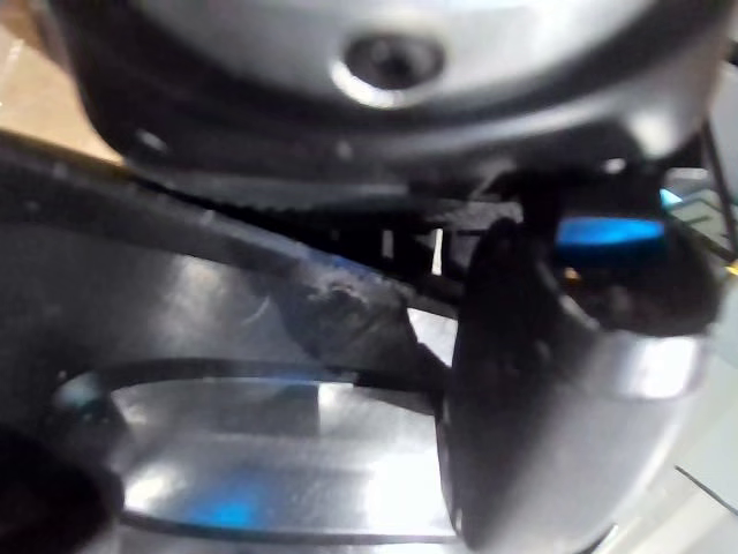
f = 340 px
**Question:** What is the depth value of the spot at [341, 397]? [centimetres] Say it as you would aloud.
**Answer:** Nine centimetres.

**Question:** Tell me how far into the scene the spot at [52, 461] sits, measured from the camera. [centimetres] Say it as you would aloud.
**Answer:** Eight centimetres.

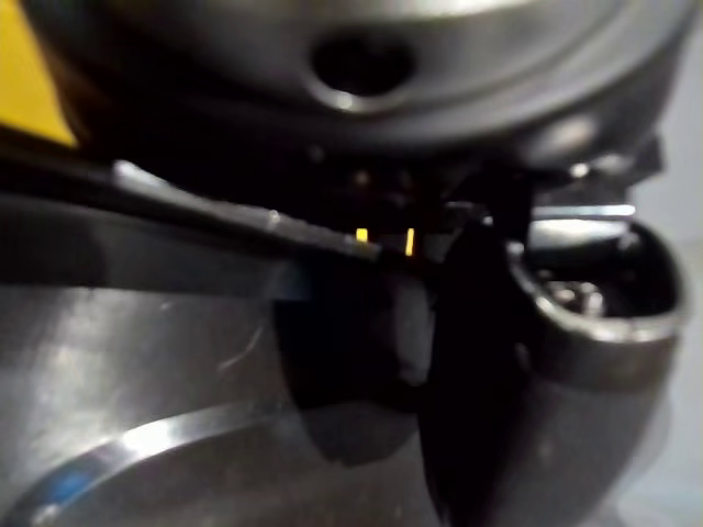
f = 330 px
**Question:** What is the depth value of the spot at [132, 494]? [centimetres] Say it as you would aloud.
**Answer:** Six centimetres.

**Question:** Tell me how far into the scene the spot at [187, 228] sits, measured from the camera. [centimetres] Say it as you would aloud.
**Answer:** Six centimetres.

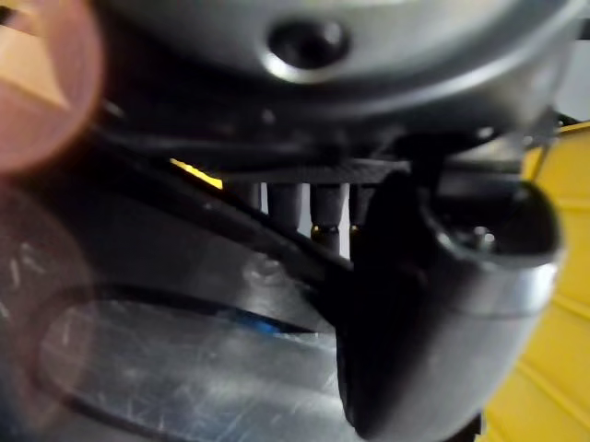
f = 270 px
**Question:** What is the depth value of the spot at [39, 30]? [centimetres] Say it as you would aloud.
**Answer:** Four centimetres.

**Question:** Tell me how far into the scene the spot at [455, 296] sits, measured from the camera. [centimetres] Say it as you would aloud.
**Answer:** Five centimetres.

